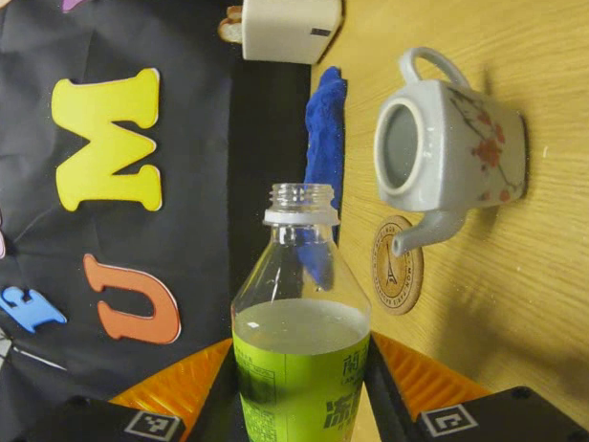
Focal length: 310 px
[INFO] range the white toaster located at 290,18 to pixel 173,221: 48cm
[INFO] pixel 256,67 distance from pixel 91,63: 38cm
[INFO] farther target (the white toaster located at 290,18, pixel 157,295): pixel 157,295
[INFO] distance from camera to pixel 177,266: 62cm
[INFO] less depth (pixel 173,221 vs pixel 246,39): pixel 246,39
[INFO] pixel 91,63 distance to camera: 46cm
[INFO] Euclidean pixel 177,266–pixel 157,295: 11cm
